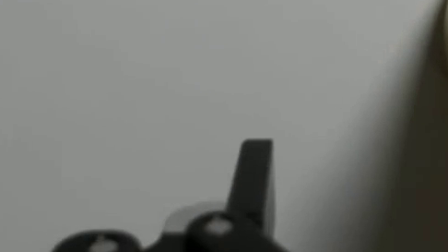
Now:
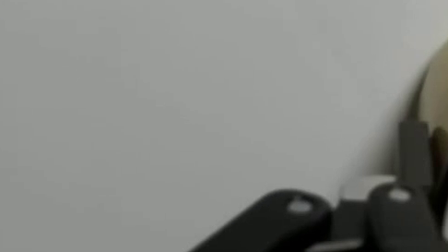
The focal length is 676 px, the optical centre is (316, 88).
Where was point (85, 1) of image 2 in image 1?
[204, 9]
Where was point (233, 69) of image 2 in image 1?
[346, 62]
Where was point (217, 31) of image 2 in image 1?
[329, 28]
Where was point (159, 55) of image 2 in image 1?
[275, 54]
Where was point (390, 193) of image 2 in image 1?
on the gripper
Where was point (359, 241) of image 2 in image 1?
on the gripper
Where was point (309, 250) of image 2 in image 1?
on the gripper
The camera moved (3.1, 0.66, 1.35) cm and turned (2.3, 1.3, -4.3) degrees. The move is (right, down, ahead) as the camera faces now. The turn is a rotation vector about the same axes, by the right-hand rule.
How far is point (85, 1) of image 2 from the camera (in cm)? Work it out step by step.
Match in image 1: (204, 9)
Lens distortion: small
Corrected for the turn = (204, 9) rotated by (-2.3, -1.3, 4.3) degrees = (194, 27)
Parallax in x = 194 − 85 = 109 px
Pixels from centre = 194 − 316 = -122 px
Depth = (focal length × move right − pixels from centre × move ahead) ÷ parallax = (676 × 3.1 − (-122) × 1.35) ÷ 109 = (2095.6 − (-164.7)) ÷ 109 = 2260.3 ÷ 109 = 20.7 cm
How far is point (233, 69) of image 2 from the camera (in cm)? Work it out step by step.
Match in image 1: (346, 62)
Lens distortion: small
Corrected for the turn = (346, 62) rotated by (-2.3, -1.3, 4.3) degrees = (331, 91)
Parallax in x = 331 − 233 = 98 px
Pixels from centre = 331 − 316 = 15 px
Depth = (focal length × move right − pixels from centre × move ahead) ÷ parallax = (676 × 3.1 − 15 × 1.35) ÷ 98 = (2095.6 − 20.25) ÷ 98 = 2075.35 ÷ 98 = 21.2 cm
